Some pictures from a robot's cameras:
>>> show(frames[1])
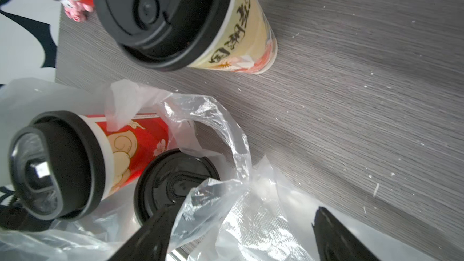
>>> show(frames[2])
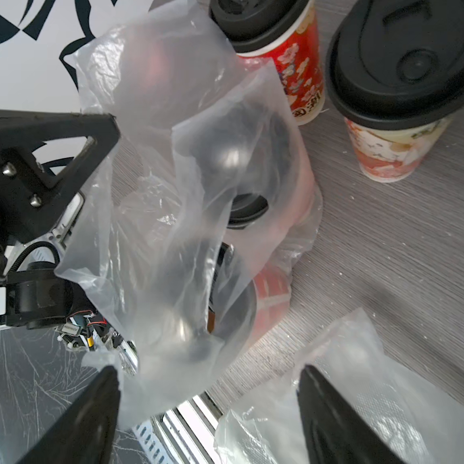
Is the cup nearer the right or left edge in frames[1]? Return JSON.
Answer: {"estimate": "left"}
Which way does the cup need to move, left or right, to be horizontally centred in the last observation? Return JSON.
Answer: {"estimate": "left"}
